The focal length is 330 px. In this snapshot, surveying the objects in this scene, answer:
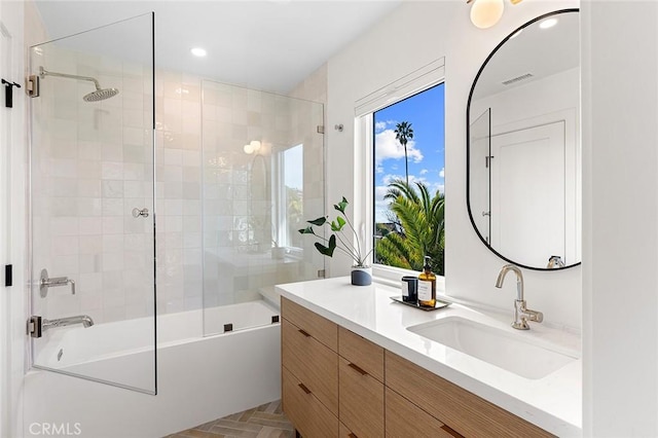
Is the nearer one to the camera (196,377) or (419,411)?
(419,411)

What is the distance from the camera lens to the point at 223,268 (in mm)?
2549

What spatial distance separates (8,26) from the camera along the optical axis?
59.5 inches

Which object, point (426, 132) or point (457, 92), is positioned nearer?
point (457, 92)

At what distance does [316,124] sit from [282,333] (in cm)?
168

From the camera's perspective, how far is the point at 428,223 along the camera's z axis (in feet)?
7.62

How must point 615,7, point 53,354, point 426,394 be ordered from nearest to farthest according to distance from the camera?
point 615,7 → point 426,394 → point 53,354

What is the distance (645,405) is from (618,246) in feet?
0.67

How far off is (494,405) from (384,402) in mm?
461

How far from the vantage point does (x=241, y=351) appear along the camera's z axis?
223cm

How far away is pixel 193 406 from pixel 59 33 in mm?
2607

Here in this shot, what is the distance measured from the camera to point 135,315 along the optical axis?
2045mm

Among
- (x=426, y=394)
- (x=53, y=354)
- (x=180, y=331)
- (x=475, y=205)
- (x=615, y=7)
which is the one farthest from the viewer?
(x=180, y=331)

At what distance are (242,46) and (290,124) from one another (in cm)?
66

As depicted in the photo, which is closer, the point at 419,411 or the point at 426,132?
the point at 419,411

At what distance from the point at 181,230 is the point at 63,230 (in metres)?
0.95

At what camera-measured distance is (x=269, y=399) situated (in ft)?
7.48

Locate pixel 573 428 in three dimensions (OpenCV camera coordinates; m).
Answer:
(0.48, 0.41, 0.64)

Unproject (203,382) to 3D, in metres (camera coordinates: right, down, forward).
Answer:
(-0.81, 1.05, 2.09)

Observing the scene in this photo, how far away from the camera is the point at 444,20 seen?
1644mm

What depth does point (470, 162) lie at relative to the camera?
1.54m

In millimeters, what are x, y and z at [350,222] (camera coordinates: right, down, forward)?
(158, 27, 2441)

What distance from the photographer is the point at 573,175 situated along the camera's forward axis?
46.6 inches
